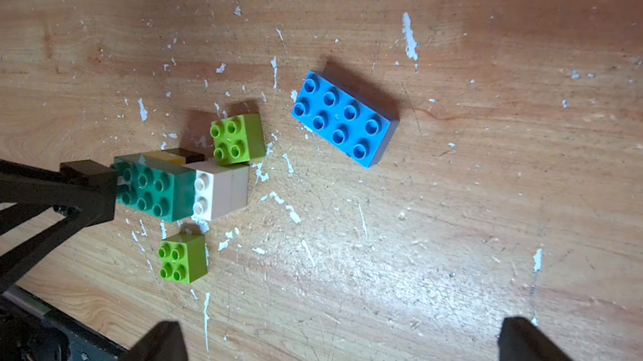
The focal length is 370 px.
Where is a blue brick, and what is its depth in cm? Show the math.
Position in the image: (350, 126)
Edges: (298, 95), (386, 146)
Apparent span = √((386 - 298)² + (146 - 95)²) = 102 px
Real span ≈ 6.6 cm
Distance from the camera = focal length × real span / apparent span = 370 × 6.6 / 102 = 23.9 cm
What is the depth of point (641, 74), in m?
0.18
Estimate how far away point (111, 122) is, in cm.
36.0
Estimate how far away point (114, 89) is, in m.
0.36
